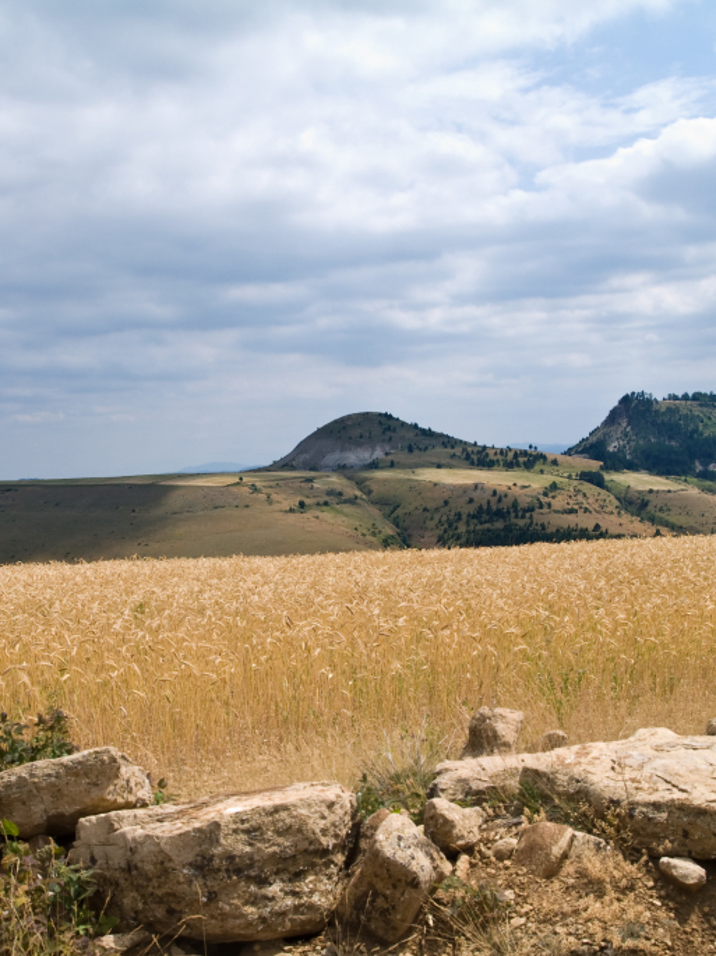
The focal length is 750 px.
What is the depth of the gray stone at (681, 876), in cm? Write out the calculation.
Edges: (660, 858), (703, 885)
Real size ≈ 31.2 cm
Apparent size = √((703 - 660)² + (885 - 858)²) = 51 px
Depth = focal length × real size / apparent size = 750 × 31.2 / 51 = 458.8 cm
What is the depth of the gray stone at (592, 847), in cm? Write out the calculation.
Edges: (569, 849), (612, 849)
Real size ≈ 28.6 cm
Apparent size = 612 - 569 = 43 px
Depth = focal length × real size / apparent size = 750 × 28.6 / 43 = 498.8 cm
